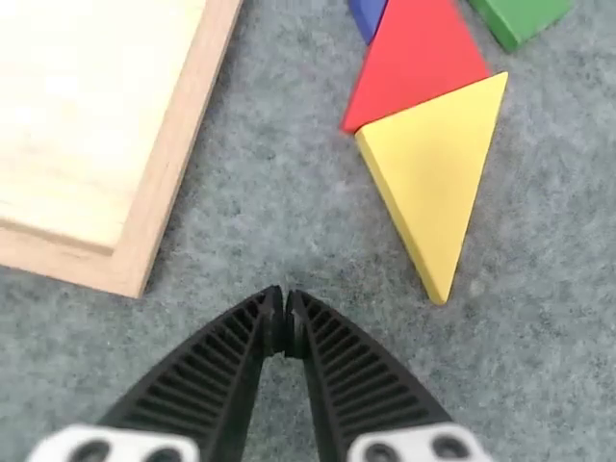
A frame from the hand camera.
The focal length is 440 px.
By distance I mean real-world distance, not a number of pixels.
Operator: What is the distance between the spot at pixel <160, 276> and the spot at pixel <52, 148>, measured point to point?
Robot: approx. 51 mm
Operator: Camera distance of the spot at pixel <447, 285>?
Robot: approx. 153 mm
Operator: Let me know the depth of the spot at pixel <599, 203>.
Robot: approx. 183 mm
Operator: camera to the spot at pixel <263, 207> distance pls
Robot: approx. 148 mm
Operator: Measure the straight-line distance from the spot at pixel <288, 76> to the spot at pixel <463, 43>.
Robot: approx. 73 mm
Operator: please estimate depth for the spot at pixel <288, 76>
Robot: approx. 158 mm
